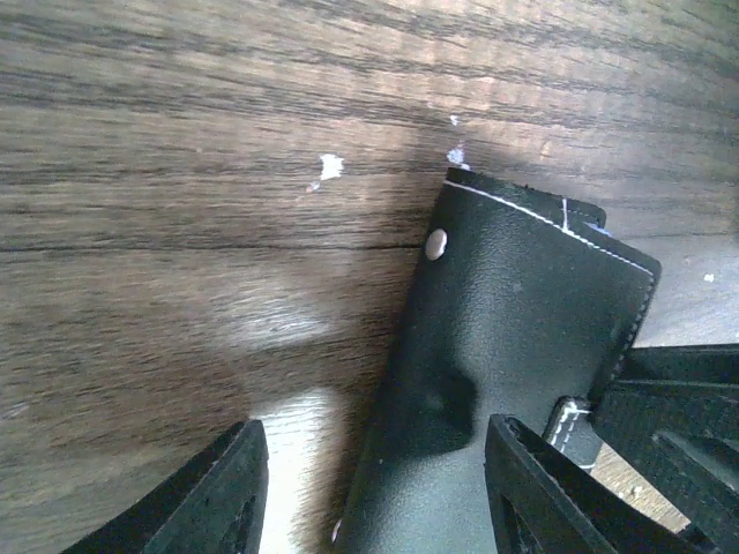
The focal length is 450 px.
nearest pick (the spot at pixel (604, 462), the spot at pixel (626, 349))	The spot at pixel (626, 349).
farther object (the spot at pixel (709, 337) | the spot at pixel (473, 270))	The spot at pixel (709, 337).
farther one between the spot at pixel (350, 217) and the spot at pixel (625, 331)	The spot at pixel (625, 331).
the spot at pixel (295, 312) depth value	9.5 centimeters.
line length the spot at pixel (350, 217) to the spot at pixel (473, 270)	2.8 centimeters.
